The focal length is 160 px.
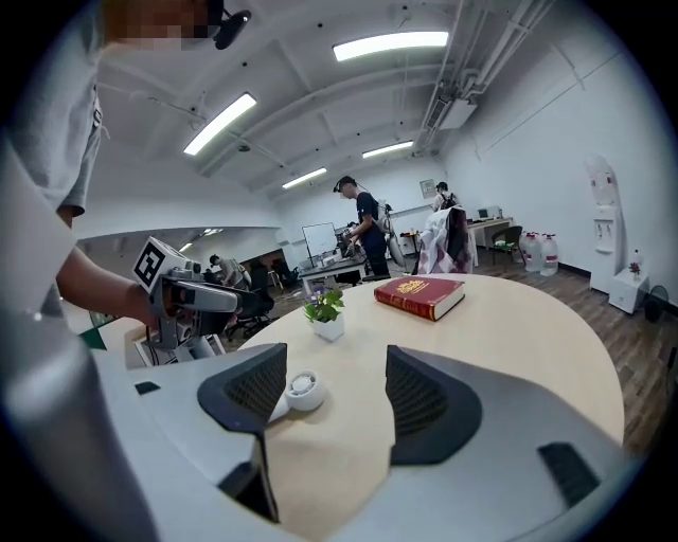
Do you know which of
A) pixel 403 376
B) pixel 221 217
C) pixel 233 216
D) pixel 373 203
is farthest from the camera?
pixel 233 216

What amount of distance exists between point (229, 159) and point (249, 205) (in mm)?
1640

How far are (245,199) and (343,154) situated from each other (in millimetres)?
3057

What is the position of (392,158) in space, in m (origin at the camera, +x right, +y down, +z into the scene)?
(1.625, -3.375, 4.203)

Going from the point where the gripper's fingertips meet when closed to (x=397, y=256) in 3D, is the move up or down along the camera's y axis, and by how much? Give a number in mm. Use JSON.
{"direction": "up", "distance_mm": 189}

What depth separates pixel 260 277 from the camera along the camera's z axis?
2268 millimetres

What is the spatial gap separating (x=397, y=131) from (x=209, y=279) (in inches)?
197.52

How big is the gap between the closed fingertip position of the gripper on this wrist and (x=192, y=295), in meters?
0.19

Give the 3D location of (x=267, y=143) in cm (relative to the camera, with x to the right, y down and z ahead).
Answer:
(-154.6, -269.3, 275.6)

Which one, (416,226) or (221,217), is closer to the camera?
(221,217)

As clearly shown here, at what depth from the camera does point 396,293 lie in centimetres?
51.2

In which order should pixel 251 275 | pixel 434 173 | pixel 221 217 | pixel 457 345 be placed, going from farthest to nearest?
pixel 434 173 → pixel 221 217 → pixel 251 275 → pixel 457 345

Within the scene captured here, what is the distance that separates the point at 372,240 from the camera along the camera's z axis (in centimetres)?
173.9

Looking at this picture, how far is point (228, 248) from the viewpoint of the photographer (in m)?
5.10

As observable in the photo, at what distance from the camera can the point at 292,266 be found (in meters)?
5.64

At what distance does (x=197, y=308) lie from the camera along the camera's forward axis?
0.16 metres

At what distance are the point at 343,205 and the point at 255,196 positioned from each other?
9.240 feet

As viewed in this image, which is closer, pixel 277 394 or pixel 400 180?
pixel 277 394

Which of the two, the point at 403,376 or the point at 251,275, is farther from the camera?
the point at 251,275

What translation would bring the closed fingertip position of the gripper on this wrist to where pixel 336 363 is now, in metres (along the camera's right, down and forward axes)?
(0.000, 0.166, 0.228)

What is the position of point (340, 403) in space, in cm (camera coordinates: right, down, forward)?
(0.2, 23.2, 22.6)

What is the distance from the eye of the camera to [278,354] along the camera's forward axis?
3.17 inches

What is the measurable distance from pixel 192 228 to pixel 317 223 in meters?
3.62

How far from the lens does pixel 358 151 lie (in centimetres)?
381.4

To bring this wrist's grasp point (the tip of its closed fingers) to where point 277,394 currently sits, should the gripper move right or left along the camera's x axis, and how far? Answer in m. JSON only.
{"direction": "left", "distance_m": 0.028}

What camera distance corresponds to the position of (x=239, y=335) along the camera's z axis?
2.37m

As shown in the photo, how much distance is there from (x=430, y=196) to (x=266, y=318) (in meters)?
5.34
